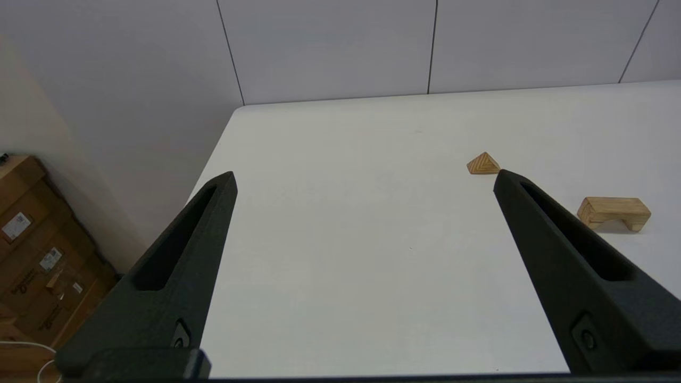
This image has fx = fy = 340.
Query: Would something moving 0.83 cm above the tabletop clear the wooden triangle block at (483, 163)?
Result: No
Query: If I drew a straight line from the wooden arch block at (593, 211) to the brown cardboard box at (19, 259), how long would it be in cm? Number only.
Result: 125.8
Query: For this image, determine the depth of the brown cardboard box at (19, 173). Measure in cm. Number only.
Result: 90.5
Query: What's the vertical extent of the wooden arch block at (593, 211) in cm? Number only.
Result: 3.5
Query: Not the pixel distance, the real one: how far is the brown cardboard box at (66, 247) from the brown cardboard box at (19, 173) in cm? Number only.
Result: 25.8
